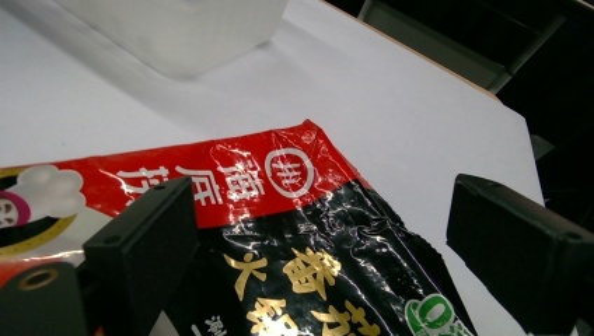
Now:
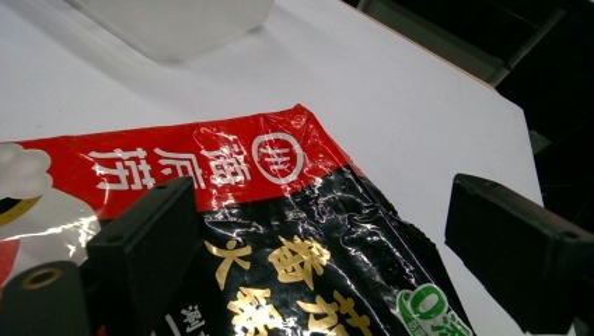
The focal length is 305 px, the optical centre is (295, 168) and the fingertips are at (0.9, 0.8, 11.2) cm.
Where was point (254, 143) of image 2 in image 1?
[266, 159]
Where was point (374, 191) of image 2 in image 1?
[382, 203]
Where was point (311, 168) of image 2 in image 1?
[321, 182]
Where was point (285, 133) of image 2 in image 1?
[295, 149]
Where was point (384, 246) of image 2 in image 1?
[392, 258]
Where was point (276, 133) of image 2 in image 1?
[287, 149]
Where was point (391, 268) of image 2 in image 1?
[399, 278]
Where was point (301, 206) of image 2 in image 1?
[313, 219]
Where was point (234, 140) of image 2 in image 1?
[248, 156]
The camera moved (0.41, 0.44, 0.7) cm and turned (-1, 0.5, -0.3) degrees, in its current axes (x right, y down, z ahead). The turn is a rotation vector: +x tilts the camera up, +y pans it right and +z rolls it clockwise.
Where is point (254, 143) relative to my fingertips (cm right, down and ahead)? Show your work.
Same point in image 1: (266, 159)
Lens distortion: small
With the camera's turn undone = (266, 159) rotated by (1, -0.5, 0.3) degrees = (263, 153)
Disparity in y = 153 - 143 = 10 px
Pixels from centre = 153 - 168 = -15 px
Depth = (focal length · move down - pixels from centre · move ahead) / disparity = (305 · 0.44 - (-15) · 0.7) / 10 = (134.2 - (-10.5)) / 10 = 144.7 / 10 = 14.5 cm
Right of the camera = (x - centre x) · depth / focal length = (254 - 295) · 14.5 / 305 = -1.9 cm
Down from the camera = (y - centre y) · depth / focal length = (143 - 168) · 14.5 / 305 = -1.2 cm
Offset = (right, down, depth) - fingertips = (-1.9, -1.2, 14.5) - (0.9, 0.8, 11.2) = (-2.8, -2.0, 3.3) cm
Is that point where the fingertips would close? no
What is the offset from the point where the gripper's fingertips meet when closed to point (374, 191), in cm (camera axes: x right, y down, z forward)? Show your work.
Same point in image 1: (382, 203)
Lens distortion: small
With the camera's turn undone = (382, 203) rotated by (1, -0.5, 0.3) degrees = (379, 198)
Disparity in y = 198 - 191 = 7 px, too small to triangulate
Depth by eye ≈ 15.6 cm
Right of the camera = (x - centre x) · depth / focal length = (374 - 295) · 15.6 / 305 = 4.0 cm
Down from the camera = (y - centre y) · depth / focal length = (191 - 168) · 15.6 / 305 = 1.2 cm
Offset = (right, down, depth) - fingertips = (4.0, 1.2, 15.6) - (0.9, 0.8, 11.2) = (3.1, 0.4, 4.4) cm
Is that point where the fingertips would close? no
